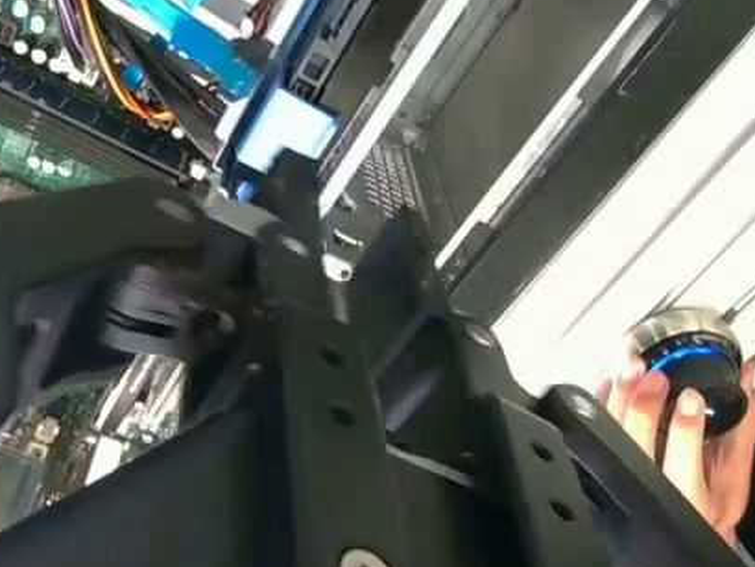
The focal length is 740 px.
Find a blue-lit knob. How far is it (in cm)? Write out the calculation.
Location: (689, 344)
Opposite edges: (668, 311), (722, 433)
Size in the image = √((722 - 668)² + (433 - 311)²) = 133 px
True size ≈ 7.5 cm
Depth = focal length × true size / size in the image = 740 × 7.5 / 133 = 41.7 cm
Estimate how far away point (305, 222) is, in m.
0.13
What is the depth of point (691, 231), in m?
0.41
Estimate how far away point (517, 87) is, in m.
0.29
